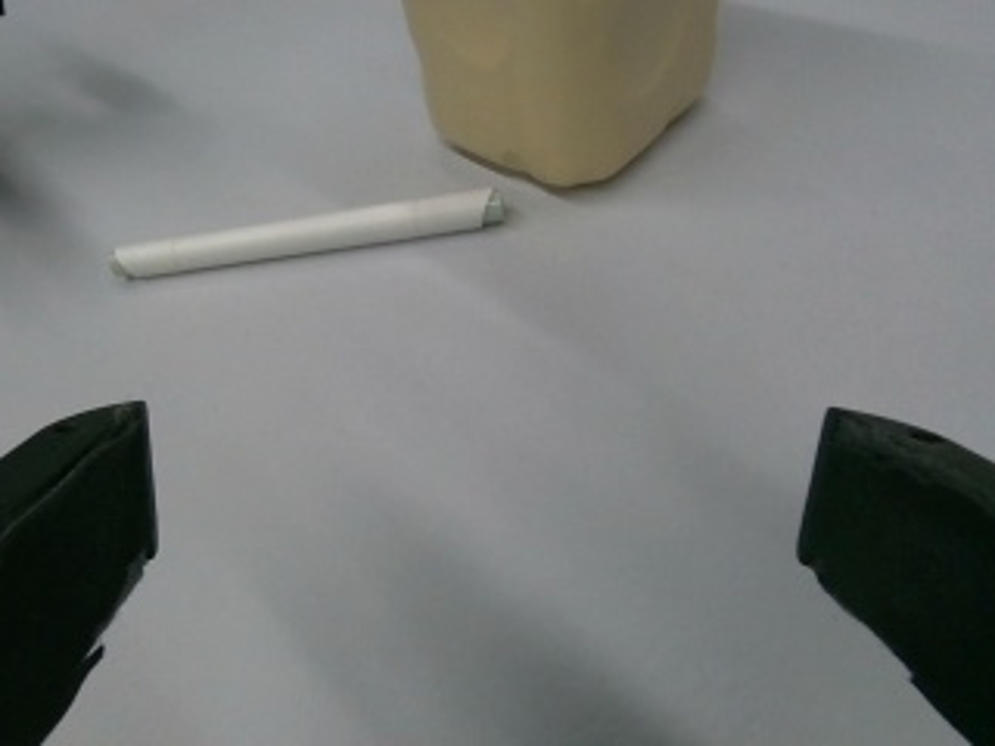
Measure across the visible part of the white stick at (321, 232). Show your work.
Physical size ≈ 14.5 cm
Edge pixels: (113, 265), (503, 205)
Size in the image = √((503 - 113)² + (265 - 205)²) = 395 px
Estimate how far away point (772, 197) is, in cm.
20.6
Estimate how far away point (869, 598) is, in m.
0.080
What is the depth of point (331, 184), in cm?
26.2
